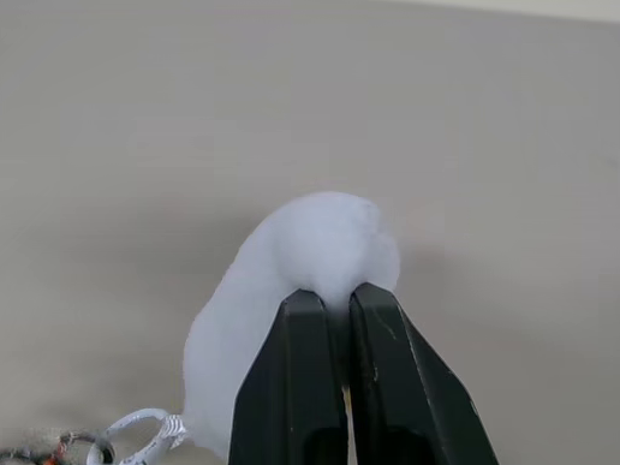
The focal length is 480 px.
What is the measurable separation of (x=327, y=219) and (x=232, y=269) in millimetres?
28

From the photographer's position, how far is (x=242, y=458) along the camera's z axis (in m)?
0.060

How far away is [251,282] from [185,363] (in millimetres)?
30

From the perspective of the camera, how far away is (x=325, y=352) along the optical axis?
0.070 m

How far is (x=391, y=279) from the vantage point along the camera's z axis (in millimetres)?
100

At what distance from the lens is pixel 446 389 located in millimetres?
67

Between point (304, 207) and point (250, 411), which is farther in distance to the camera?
point (304, 207)

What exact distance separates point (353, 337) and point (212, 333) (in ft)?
0.139

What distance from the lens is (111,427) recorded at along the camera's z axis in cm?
12.3

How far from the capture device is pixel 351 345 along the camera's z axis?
82 millimetres

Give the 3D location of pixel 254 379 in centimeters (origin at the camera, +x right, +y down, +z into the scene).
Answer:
(-0.8, 2.2, 7.0)

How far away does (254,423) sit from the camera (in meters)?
0.063

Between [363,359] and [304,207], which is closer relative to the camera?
[363,359]

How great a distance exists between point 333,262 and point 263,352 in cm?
2.5

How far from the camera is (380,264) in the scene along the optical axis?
9.7 centimetres

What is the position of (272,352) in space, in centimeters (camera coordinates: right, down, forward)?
(-0.6, 1.9, 7.3)

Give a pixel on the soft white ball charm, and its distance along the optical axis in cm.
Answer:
(303, 255), 9.6 cm

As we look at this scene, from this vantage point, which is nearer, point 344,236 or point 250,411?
point 250,411
